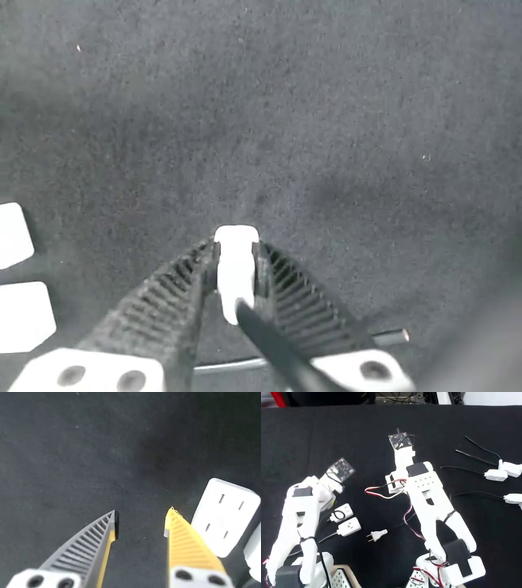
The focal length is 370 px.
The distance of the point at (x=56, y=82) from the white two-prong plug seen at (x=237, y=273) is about 135 mm.
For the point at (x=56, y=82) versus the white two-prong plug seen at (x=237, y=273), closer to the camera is the white two-prong plug seen at (x=237, y=273).
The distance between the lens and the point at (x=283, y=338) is 82 mm.
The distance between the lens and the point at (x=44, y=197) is 190 mm.
